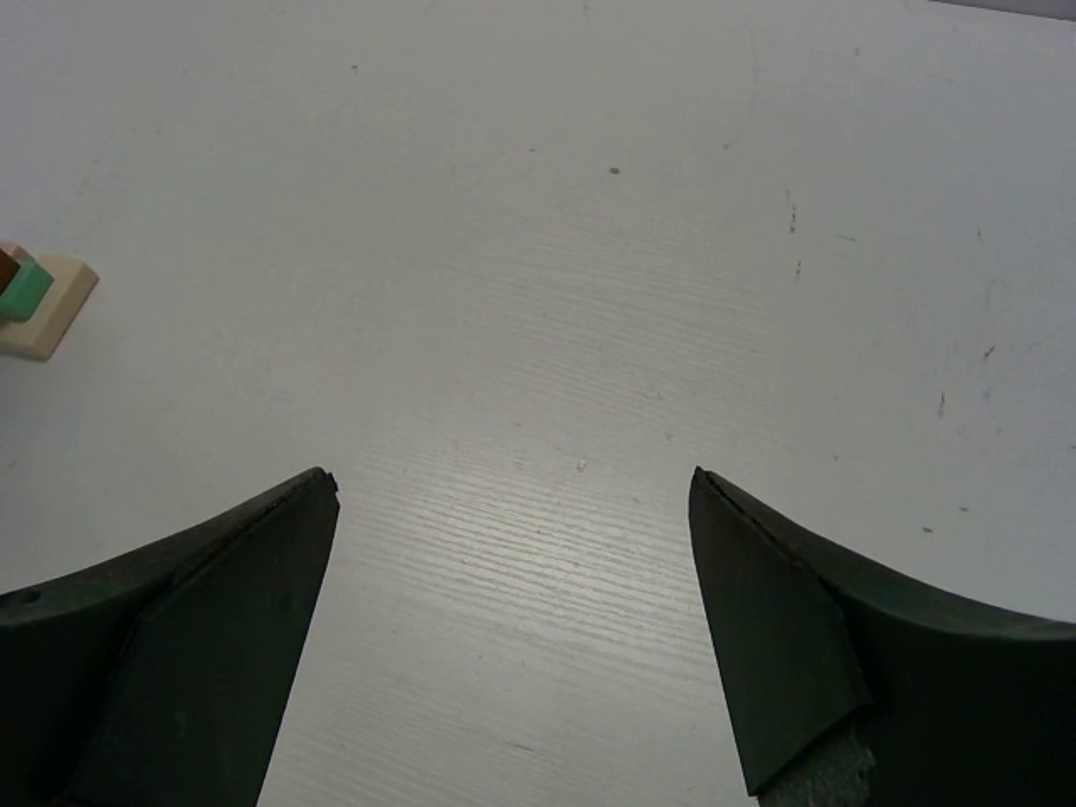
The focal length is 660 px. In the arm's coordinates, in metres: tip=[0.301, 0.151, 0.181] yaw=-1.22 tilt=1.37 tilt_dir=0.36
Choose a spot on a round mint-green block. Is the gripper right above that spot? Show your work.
Round mint-green block: pixel (31, 281)
Where the gripper would land: (545, 622)
Gap right in the picture ≈ -0.287 m
Gap up in the picture ≈ 0.177 m
Picture right, in the arm's axes = (cos(yaw), sin(yaw)) = (cos(-1.22), sin(-1.22)) = (0.344, -0.939)
Picture up, in the arm's axes = (-sin(yaw), cos(yaw)) = (0.939, 0.344)
Move = gap right × picture right + gap up × picture up = -0.287 × (0.344, -0.939) + 0.177 × (0.939, 0.344) = (0.067, 0.330) m
Goal = tip + move = (0.301, 0.151) + (0.067, 0.330) = (0.368, 0.481) m
Length of the move = √(0.067² + 0.330²) = 0.337 m
Lined up (within 0.02 m)? 0.337 ≥ 0.02, so no
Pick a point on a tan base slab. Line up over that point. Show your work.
Tan base slab: pixel (36, 337)
Where the gripper would land: (545, 622)
Gap right in the picture ≈ -0.284 m
Gap up in the picture ≈ 0.150 m
Picture right, in the arm's axes = (cos(yaw), sin(yaw)) = (cos(-1.22), sin(-1.22)) = (0.344, -0.939)
Picture up, in the arm's axes = (-sin(yaw), cos(yaw)) = (0.939, 0.344)
Move = gap right × picture right + gap up × picture up = -0.284 × (0.344, -0.939) + 0.150 × (0.939, 0.344) = (0.043, 0.318) m
Goal = tip + move = (0.301, 0.151) + (0.043, 0.318) = (0.344, 0.469) m
Length of the move = √(0.043² + 0.318²) = 0.321 m
Already lined up (within 0.02 m)? 0.321 ≥ 0.02, so no
